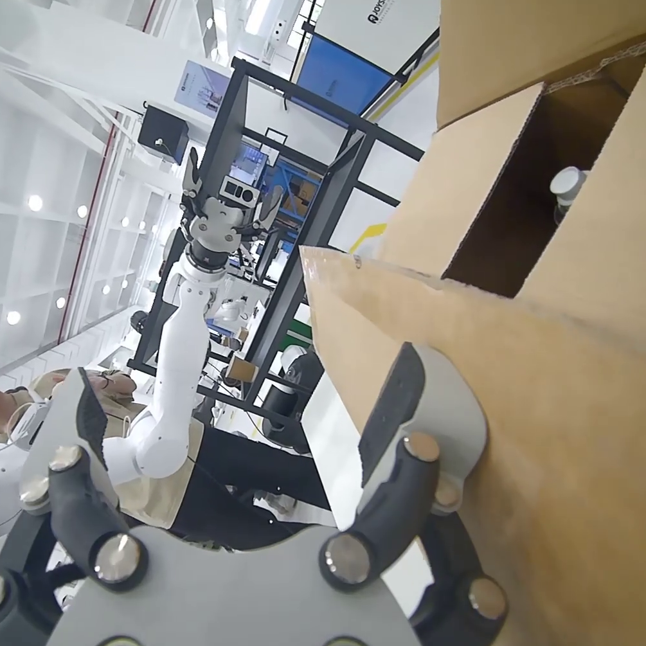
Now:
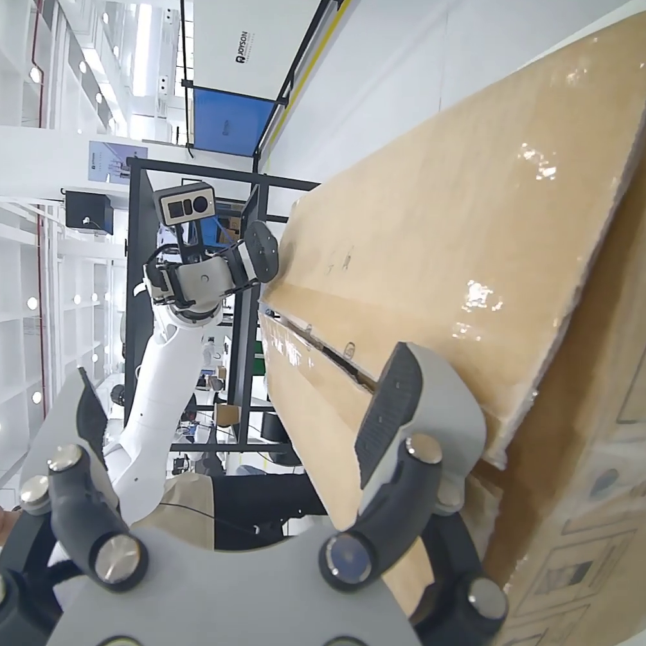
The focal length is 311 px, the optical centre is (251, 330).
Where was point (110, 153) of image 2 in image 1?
[204, 78]
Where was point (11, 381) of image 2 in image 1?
[42, 280]
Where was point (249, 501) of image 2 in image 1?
[233, 463]
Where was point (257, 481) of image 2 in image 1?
[246, 444]
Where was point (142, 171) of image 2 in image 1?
[243, 84]
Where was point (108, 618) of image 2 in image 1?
on the gripper
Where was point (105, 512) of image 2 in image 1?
on the gripper
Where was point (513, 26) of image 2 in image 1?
out of view
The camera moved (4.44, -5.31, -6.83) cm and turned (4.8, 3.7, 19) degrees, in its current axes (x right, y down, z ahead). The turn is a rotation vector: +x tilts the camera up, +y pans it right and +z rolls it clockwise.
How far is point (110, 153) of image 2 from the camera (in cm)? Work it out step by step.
Match in image 1: (204, 78)
Lens distortion: too large to triangulate
Depth by eye ≈ 316.4 cm
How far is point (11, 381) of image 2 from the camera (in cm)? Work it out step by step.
Match in image 1: (42, 280)
Lens distortion: small
Corrected for the turn = (42, 280) rotated by (-4.8, -3.7, -19) degrees = (11, 381)
Disparity in x = 11 - 11 = 0 px, too small to triangulate
Depth by eye ≈ 418.4 cm
